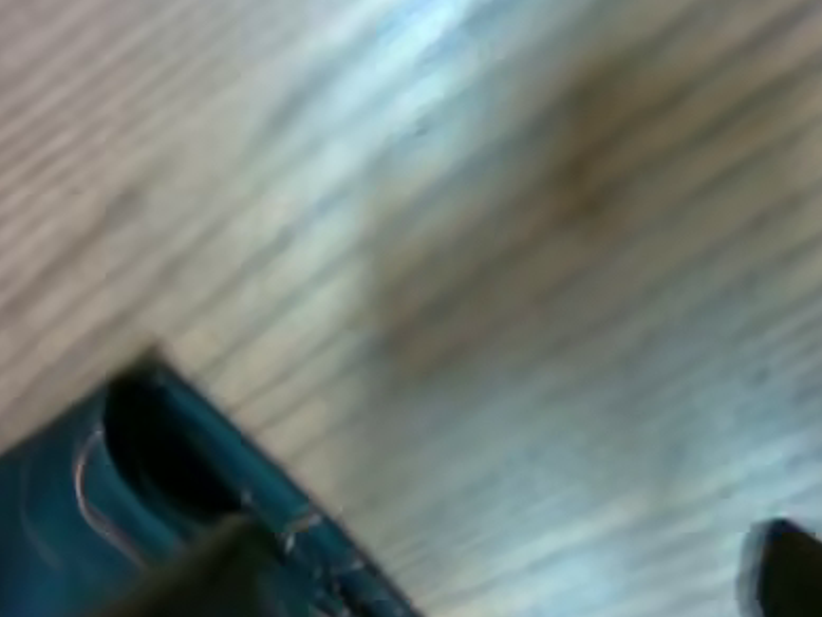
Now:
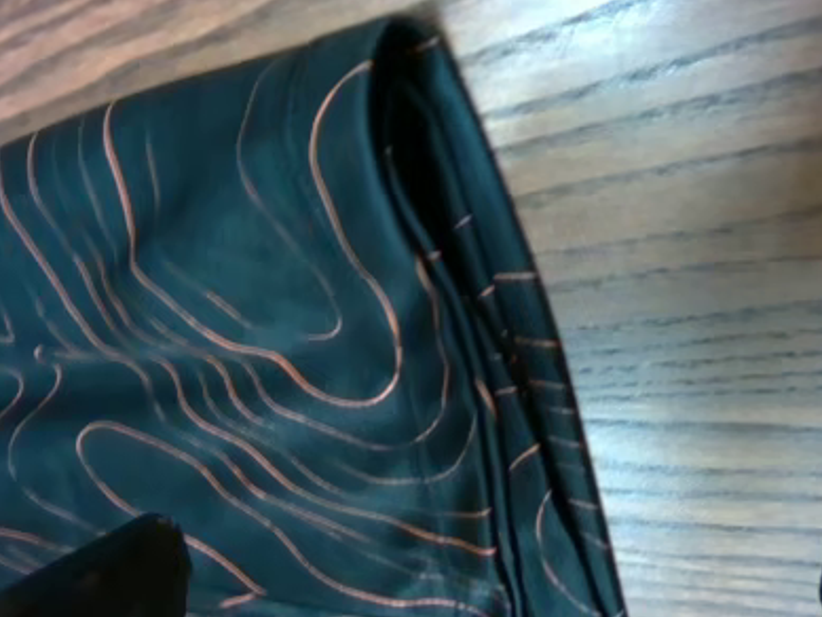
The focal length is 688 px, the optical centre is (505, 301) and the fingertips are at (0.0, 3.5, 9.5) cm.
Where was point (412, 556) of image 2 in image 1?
out of view
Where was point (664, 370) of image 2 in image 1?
[463, 540]
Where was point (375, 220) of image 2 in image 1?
[150, 533]
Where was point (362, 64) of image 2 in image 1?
[96, 431]
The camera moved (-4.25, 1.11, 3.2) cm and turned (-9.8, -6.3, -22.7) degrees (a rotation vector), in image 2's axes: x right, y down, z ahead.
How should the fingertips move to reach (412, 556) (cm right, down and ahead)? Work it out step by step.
Same point in image 1: out of view, so can't triangulate
Depth by eye ≈ 18.4 cm
Right of the camera = (x - centre x) · depth / focal length = (412 - 505) · 18.4 / 688 = -2.5 cm
Down from the camera = (y - centre y) · depth / focal length = (556 - 301) · 18.4 / 688 = 6.8 cm
Offset = (right, down, depth) - fingertips = (-2.5, 6.8, 18.4) - (0.0, 3.5, 9.5) = (-2.5, 3.3, 8.9) cm
Between the fingers? no
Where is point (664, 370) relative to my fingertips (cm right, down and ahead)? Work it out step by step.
Same point in image 1: (463, 540)
Lens distortion: small
With the camera's turn undone = (463, 540) rotated by (9.8, 6.3, 22.7) degrees = (475, 398)
Parallax in x = 475 - 664 = -189 px
Pixels from centre = 475 - 505 = -30 px
Depth = (focal length · move right - pixels from centre · move ahead) / parallax = (688 · (-4.25) - (-30) · 3.2) / (-189) = (-2924 - (-96)) / (-189) = -2828 / (-189) = 15.0 cm
Right of the camera = (x - centre x) · depth / focal length = (664 - 505) · 15.0 / 688 = 3.5 cm
Down from the camera = (y - centre y) · depth / focal length = (370 - 301) · 15.0 / 688 = 1.5 cm
Offset = (right, down, depth) - fingertips = (3.5, 1.5, 15.0) - (0.0, 3.5, 9.5) = (3.5, -2.0, 5.5) cm
Between the fingers? no
